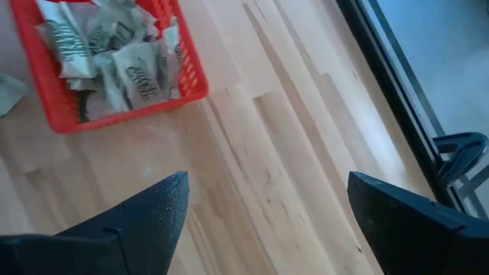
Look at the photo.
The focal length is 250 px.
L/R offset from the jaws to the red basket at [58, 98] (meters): 0.149 left
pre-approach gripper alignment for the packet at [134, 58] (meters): 0.106 left / 0.046 up
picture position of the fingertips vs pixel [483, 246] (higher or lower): higher
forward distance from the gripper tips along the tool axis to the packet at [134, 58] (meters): 0.121
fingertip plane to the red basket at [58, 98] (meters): 0.082
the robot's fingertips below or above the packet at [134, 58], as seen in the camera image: below
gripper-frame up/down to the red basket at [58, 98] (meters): 0.020 up
